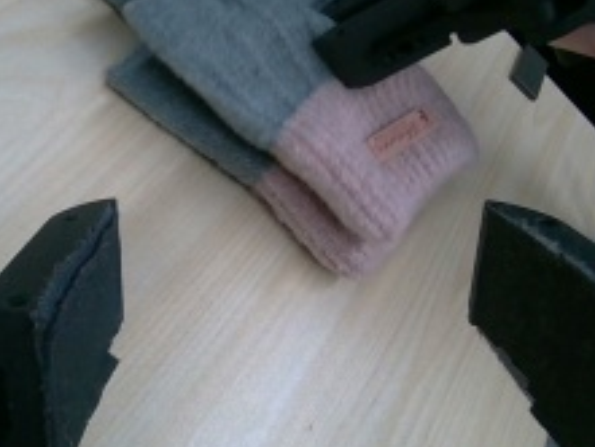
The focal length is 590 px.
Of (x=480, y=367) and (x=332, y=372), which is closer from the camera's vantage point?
(x=332, y=372)

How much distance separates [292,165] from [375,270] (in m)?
0.07

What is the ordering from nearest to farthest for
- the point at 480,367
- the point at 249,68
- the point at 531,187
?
the point at 249,68, the point at 480,367, the point at 531,187

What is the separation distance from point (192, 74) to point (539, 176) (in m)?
0.23

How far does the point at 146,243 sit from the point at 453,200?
15.6cm

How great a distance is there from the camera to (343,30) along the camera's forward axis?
7.48 inches

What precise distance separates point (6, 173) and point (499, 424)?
205 mm

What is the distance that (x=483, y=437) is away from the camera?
23.4 cm

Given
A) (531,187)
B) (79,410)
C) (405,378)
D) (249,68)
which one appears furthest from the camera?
(531,187)

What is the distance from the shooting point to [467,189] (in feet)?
0.95

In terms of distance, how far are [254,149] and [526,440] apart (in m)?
0.16

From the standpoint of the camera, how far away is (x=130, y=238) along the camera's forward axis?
18.3 centimetres

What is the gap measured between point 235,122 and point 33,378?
129 millimetres

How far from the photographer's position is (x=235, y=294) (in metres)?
0.20

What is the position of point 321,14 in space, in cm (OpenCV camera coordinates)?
(0.8, -7.3, 20.3)

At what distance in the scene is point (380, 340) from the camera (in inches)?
8.81

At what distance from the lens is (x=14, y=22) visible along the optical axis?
188 mm

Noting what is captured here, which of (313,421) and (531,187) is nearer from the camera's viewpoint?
(313,421)

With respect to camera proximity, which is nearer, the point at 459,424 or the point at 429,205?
the point at 459,424

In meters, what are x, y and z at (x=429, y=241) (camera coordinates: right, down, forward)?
(0.057, 0.007, 0.261)

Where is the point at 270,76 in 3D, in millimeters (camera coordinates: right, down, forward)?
(-9, -48, 191)

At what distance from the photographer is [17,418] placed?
0.230 feet

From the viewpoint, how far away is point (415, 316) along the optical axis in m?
0.24
